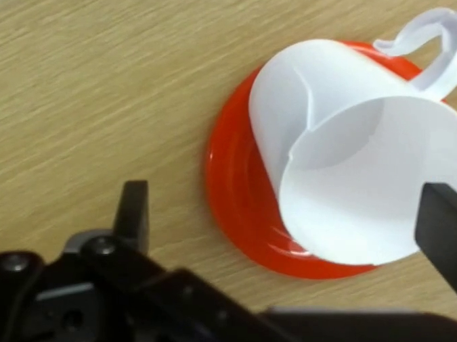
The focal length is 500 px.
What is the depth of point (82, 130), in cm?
28.1
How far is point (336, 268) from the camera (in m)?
0.298
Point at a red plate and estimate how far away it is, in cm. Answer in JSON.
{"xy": [243, 203], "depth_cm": 28.5}
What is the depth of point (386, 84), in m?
0.183
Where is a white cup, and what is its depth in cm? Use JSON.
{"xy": [360, 136], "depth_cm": 26.6}
